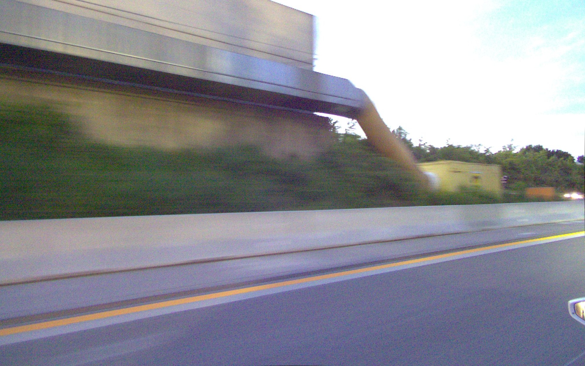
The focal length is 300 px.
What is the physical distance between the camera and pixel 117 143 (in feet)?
33.5

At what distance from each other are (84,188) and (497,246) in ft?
33.5

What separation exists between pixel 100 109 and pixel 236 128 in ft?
15.4

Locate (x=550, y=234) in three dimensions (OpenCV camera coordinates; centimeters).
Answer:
(800, 148, 938)

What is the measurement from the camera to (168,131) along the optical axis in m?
11.1

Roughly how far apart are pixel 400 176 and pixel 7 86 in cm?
1427

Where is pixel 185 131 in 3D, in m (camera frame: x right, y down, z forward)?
(-4.12, -1.93, 11.30)

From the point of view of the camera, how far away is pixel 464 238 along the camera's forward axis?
824 cm

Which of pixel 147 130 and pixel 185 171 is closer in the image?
pixel 185 171

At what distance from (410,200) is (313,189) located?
523cm

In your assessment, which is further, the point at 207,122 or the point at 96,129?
the point at 207,122

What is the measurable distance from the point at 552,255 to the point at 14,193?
11.4 meters

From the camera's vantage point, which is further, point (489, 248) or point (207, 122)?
point (207, 122)

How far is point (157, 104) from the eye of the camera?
1085 centimetres

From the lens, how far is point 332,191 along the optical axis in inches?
429

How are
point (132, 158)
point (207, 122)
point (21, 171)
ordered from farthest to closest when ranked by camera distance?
point (207, 122)
point (132, 158)
point (21, 171)

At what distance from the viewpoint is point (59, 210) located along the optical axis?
6.50m

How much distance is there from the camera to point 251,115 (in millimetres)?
12670

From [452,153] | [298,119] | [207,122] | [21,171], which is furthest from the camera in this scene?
[452,153]

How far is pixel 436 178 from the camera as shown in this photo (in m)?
18.6

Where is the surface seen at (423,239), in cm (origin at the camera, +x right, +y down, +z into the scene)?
(342, 137, 794)

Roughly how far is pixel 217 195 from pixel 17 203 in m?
4.13

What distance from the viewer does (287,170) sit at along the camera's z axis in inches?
434
